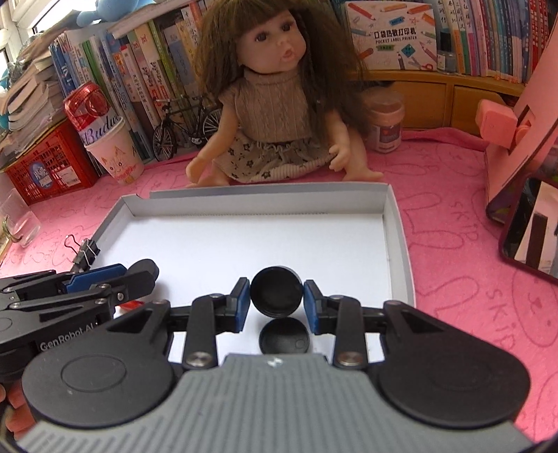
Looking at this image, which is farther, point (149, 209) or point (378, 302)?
point (149, 209)

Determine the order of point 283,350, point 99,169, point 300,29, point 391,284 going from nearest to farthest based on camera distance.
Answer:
1. point 283,350
2. point 391,284
3. point 300,29
4. point 99,169

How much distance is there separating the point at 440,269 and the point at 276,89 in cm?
22.7

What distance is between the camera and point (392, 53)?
0.836ft

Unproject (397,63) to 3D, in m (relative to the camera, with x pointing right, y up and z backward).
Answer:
(0.155, 0.210, -0.263)

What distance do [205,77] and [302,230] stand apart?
18.7 centimetres

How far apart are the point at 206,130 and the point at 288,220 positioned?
0.738 feet

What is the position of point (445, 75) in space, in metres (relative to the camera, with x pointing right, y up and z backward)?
(0.222, 0.199, -0.250)

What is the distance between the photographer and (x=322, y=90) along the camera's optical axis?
0.24 metres

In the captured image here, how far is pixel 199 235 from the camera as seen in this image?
0.829 feet

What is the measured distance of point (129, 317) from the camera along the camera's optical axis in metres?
0.07

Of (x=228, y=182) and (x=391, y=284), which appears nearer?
(x=391, y=284)

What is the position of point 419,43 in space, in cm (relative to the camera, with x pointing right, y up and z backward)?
(18.2, 23.4, -23.5)

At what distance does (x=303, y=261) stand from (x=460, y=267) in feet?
0.44

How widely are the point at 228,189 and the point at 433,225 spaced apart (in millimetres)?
197

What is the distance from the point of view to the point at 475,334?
13.5 cm

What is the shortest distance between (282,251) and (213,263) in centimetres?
6.3

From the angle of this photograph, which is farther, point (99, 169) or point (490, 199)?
point (99, 169)

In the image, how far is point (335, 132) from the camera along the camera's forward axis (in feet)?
0.81

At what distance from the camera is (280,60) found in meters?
0.21

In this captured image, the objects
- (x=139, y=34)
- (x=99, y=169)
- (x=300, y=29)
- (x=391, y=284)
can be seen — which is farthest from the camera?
(x=99, y=169)

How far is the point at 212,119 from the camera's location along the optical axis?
0.36 meters

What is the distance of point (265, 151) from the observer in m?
0.30
